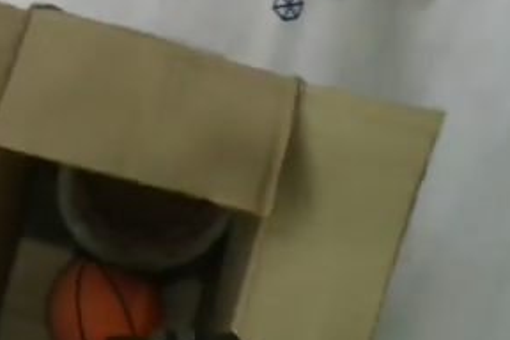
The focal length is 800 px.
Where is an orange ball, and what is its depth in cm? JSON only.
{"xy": [103, 305], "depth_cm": 38.2}
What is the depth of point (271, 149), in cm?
29.1
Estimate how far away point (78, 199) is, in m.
0.382
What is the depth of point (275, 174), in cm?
28.6
